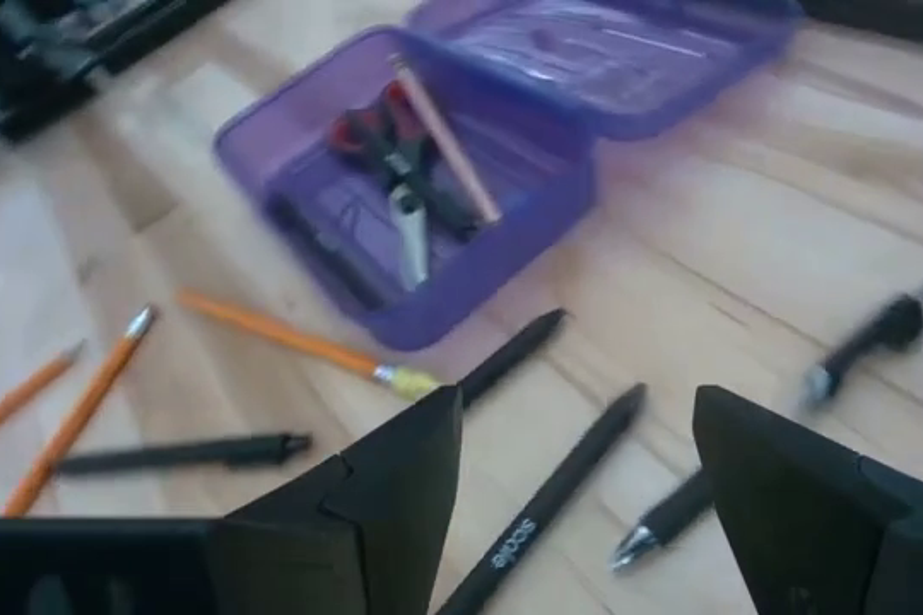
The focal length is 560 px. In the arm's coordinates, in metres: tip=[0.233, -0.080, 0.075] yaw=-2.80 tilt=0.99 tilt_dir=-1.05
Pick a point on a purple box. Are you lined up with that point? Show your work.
Purple box: at (614, 57)
Spot straight below the gripper: (633, 521)
Gap right in the picture ≈ 0.017 m (measured parallel to the ground, though from here the point appears left of the landing spot)
Gap up in the picture ≈ 0.271 m
Picture right, in the arm's axes = (cos(yaw), sin(yaw)) = (cos(-2.80), sin(-2.80)) = (-0.942, -0.335)
Picture up, in the arm's axes = (-sin(yaw), cos(yaw)) = (0.335, -0.942)
Move = gap right · picture right + gap up · picture up = 0.017 · (-0.942, -0.335) + 0.271 · (0.335, -0.942) = (0.075, -0.261) m
New position = tip + move = (0.233, -0.080) + (0.075, -0.261) = (0.308, -0.341) m
Distance to move = √(0.075² + (-0.261)²) = 0.272 m
Lined up (within 0.02 m)? 0.272 ≥ 0.02, so no
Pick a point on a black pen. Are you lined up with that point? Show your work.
Black pen: at (253, 451)
Spot straight below the gripper: (633, 521)
Gap right in the picture ≈ -0.156 m
Gap up in the picture ≈ 0.038 m
Picture right, in the arm's axes = (cos(yaw), sin(yaw)) = (cos(-2.80), sin(-2.80)) = (-0.942, -0.335)
Picture up, in the arm's axes = (-sin(yaw), cos(yaw)) = (0.335, -0.942)
Move = gap right · picture right + gap up · picture up = -0.156 · (-0.942, -0.335) + 0.038 · (0.335, -0.942) = (0.160, 0.016) m
New position = tip + move = (0.233, -0.080) + (0.160, 0.016) = (0.393, -0.064) m
Distance to move = √(0.160² + 0.016²) = 0.161 m
Lined up (within 0.02 m)? 0.161 ≥ 0.02, so no
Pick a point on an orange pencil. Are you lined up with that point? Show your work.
Orange pencil: at (24, 494)
Spot straight below the gripper: (633, 521)
Gap right in the picture ≈ -0.282 m
Gap up in the picture ≈ 0.030 m
Picture right, in the arm's axes = (cos(yaw), sin(yaw)) = (cos(-2.80), sin(-2.80)) = (-0.942, -0.335)
Picture up, in the arm's axes = (-sin(yaw), cos(yaw)) = (0.335, -0.942)
Move = gap right · picture right + gap up · picture up = -0.282 · (-0.942, -0.335) + 0.030 · (0.335, -0.942) = (0.276, 0.066) m
New position = tip + move = (0.233, -0.080) + (0.276, 0.066) = (0.509, -0.014) m
Distance to move = √(0.276² + 0.066²) = 0.284 m
Lined up (within 0.02 m)? 0.284 ≥ 0.02, so no
